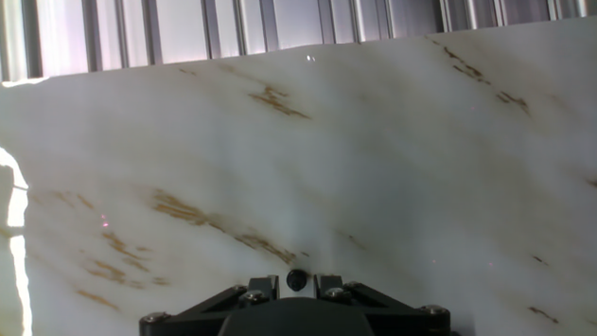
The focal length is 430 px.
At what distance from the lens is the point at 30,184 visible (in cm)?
28.0

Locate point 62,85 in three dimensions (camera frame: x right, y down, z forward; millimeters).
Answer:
(-155, -54, 285)

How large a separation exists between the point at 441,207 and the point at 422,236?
0.023 metres

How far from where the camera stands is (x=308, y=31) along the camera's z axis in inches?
11.58

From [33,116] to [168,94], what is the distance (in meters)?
0.089

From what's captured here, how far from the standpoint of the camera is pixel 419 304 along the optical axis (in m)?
0.283

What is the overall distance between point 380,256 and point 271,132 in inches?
4.34

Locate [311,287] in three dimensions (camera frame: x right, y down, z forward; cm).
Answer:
(0.9, 7.8, 28.2)

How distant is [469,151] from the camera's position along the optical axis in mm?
290

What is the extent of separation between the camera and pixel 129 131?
28.4cm

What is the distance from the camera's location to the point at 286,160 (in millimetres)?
285

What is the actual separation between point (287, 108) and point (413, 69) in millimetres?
91

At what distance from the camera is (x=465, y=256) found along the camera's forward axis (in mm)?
286

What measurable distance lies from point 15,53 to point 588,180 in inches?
15.59

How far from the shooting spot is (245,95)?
287 millimetres

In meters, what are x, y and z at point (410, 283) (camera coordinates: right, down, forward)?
(0.074, 0.076, 0.283)

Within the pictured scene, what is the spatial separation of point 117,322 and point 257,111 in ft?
0.536

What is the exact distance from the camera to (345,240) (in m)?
0.284
